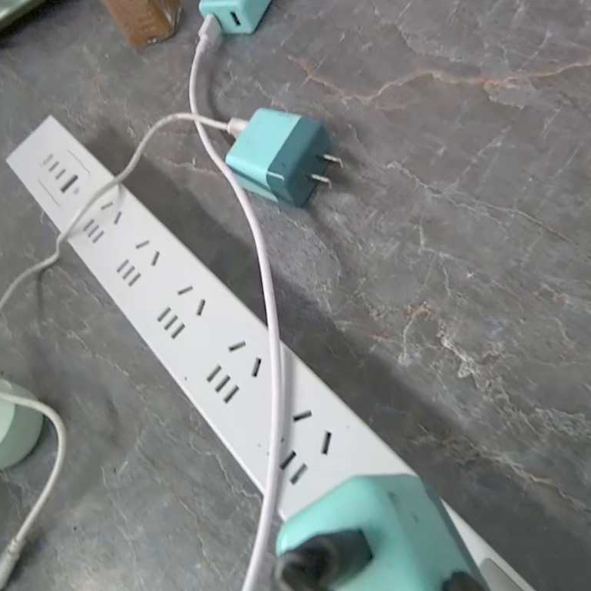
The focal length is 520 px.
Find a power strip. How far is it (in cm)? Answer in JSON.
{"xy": [192, 319], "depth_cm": 25.4}
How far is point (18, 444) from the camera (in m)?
0.276
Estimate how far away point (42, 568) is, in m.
0.251
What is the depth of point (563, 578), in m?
0.178
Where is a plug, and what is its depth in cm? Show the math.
Position in the image: (279, 158)
Edge pixels: (239, 133), (328, 179)
Apparent size = √((328 − 239)² + (179 − 133)²) = 100 px
Real size ≈ 5.7 cm
Distance from the camera = focal length × real size ÷ apparent size = 520 × 5.7 ÷ 100 = 29.6 cm
